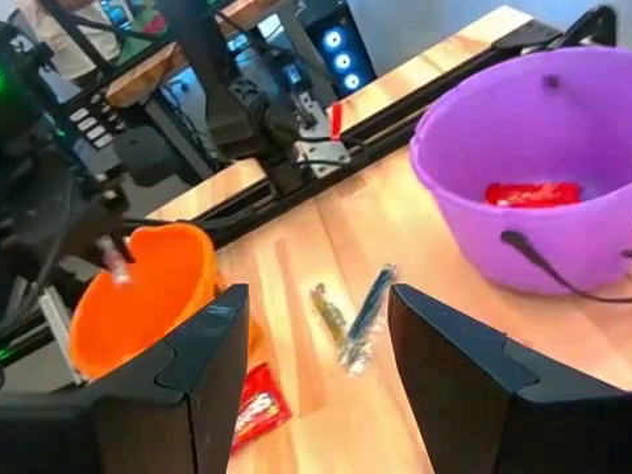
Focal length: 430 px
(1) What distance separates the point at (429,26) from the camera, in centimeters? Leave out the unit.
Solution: 246.2
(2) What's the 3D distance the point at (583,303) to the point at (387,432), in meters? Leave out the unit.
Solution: 0.188
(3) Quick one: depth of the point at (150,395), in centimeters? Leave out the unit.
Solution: 5.5
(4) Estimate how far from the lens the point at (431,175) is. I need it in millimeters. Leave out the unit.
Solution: 358
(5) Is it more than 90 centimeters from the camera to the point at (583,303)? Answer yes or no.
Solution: no
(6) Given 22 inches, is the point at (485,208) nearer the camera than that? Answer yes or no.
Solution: yes
